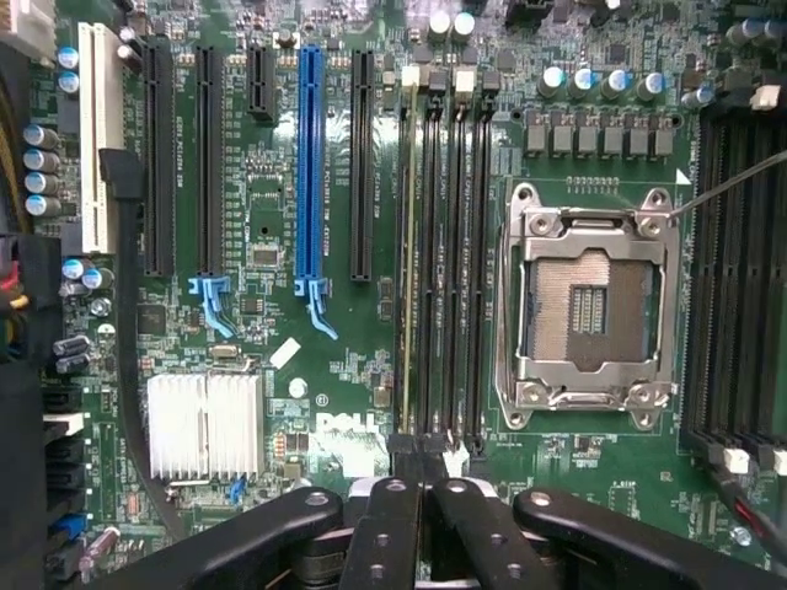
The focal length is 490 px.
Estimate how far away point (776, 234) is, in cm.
20.2
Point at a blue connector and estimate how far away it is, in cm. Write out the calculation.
Location: (310, 282)
Endpoints: (303, 48), (316, 328)
Size in the image = √((316 − 303)² + (328 − 48)²) = 280 px
Real size ≈ 10.9 cm
Depth = focal length × real size ÷ size in the image = 490 × 10.9 ÷ 280 = 19.1 cm
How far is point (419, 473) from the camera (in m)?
0.125
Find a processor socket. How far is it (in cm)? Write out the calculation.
Location: (585, 307)
Endpoints: (582, 410), (590, 209)
Size in the image = √((590 − 582)² + (410 − 209)²) = 201 px
Real size ≈ 8.3 cm
Depth = focal length × real size ÷ size in the image = 490 × 8.3 ÷ 201 = 20.2 cm
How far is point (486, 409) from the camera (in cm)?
20.7
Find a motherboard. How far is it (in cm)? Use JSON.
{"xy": [411, 230], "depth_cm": 19.8}
